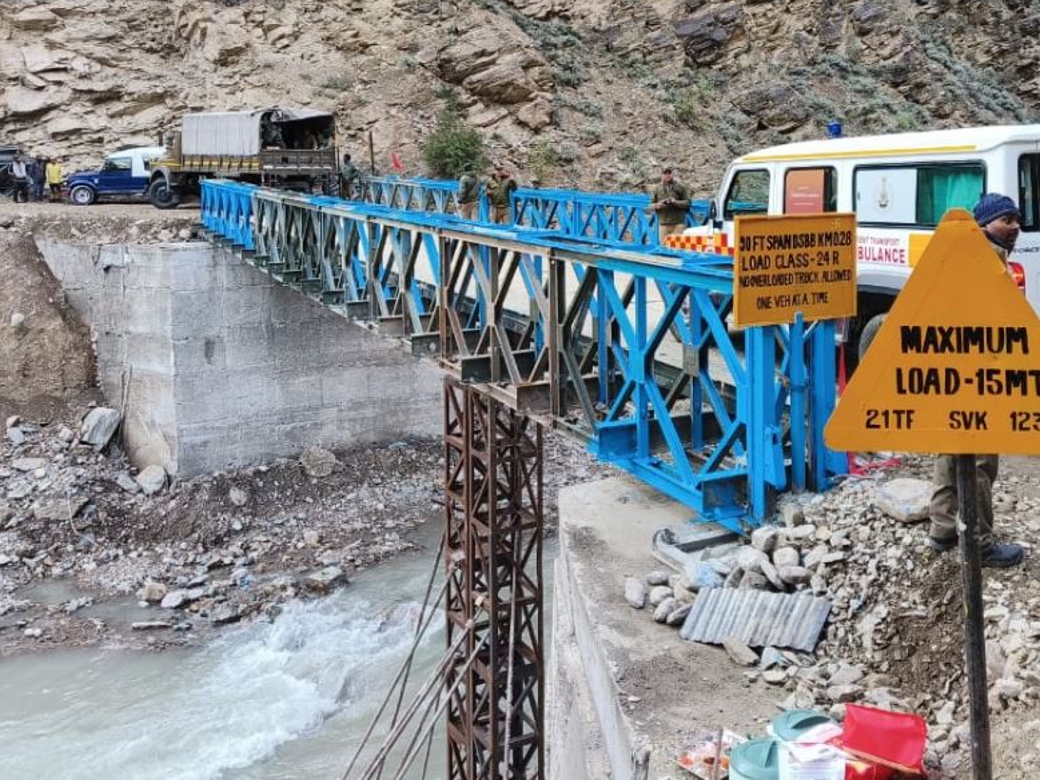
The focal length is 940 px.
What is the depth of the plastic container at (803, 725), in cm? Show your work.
Endpoints: (767, 728), (839, 728)
Real span ~ 26.7 cm
Span in pixels = 839 - 767 = 72 px
Depth = focal length * real span / span in pixels = 940 * 26.7 / 72 = 348.6 cm
